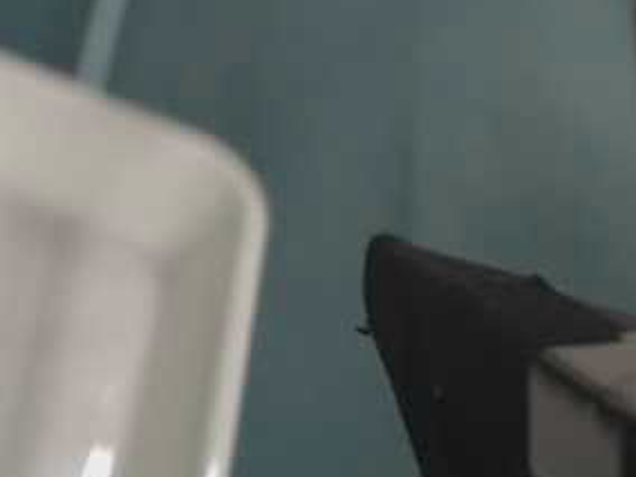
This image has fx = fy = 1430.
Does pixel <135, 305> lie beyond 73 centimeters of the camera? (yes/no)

no

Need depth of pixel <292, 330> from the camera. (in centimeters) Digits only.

51.6

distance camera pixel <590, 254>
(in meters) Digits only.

0.619

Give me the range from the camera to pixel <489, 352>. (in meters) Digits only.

0.131

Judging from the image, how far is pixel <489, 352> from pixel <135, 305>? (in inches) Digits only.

14.4

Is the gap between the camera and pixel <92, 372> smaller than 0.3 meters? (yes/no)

no

